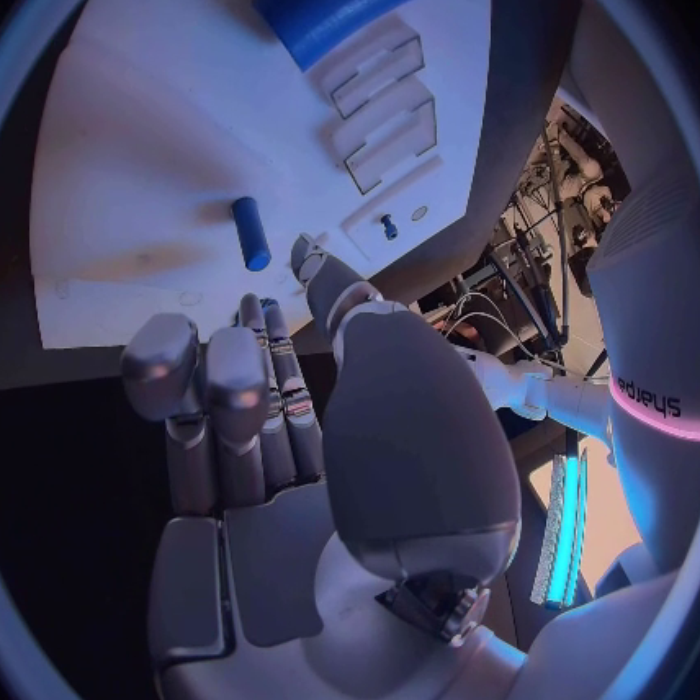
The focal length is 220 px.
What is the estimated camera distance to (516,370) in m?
0.434

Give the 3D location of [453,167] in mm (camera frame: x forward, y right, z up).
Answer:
(191, 113, 155)

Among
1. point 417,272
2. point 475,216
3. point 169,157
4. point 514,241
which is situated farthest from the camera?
point 514,241

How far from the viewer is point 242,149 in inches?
3.82

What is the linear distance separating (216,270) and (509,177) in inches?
15.95

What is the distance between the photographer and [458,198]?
252 mm

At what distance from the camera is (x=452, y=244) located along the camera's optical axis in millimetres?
406

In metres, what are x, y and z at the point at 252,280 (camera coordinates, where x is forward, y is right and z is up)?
(0.214, -0.102, 0.059)

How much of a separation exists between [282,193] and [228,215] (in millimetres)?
41

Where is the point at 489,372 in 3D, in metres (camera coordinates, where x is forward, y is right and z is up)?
(0.387, 0.278, -0.034)

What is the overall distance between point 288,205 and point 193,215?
7.1 centimetres

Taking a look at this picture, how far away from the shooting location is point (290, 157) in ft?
0.388

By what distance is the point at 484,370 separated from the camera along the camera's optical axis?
381mm

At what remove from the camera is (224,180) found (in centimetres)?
10.7

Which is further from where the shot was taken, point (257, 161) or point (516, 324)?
point (516, 324)

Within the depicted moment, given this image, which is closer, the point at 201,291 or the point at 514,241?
the point at 201,291

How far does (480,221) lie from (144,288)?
1.661 ft

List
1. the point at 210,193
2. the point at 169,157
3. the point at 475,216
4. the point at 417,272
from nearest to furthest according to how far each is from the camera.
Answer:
the point at 169,157
the point at 210,193
the point at 475,216
the point at 417,272

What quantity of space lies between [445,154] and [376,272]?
0.201m

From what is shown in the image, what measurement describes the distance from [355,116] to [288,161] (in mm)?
49

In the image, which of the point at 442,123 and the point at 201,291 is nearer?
the point at 442,123

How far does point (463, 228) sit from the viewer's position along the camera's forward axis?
35.5 centimetres

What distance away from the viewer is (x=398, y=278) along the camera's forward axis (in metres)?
0.444
